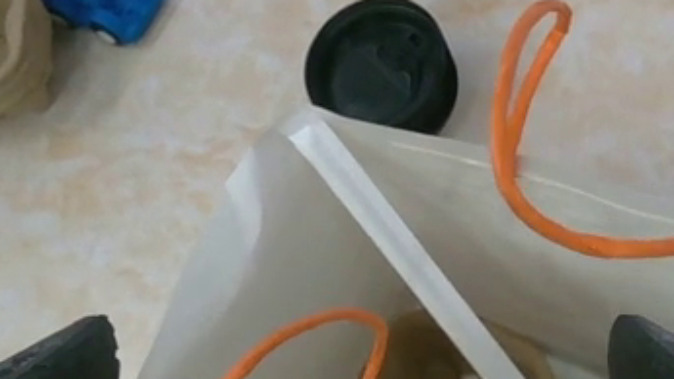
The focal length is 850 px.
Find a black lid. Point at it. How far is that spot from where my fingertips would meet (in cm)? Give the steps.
Where the fingertips would meet: pixel (362, 328), depth ≈ 14.9 cm
Black lid: pixel (381, 79), depth ≈ 53.7 cm
Ahead = object depth − fingertip depth = 53.7 − 14.9 = 38.8 cm
Right of the fingertips ≈ 0.2 cm
Down from the fingertips ≈ -10.4 cm
Distance = √(ahead² + right² + down²) = √(38.8² + 0.2² + (-10.4)²) = 40.2 cm
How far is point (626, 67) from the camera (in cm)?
55.6
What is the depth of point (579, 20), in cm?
57.5
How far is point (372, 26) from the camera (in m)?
0.542
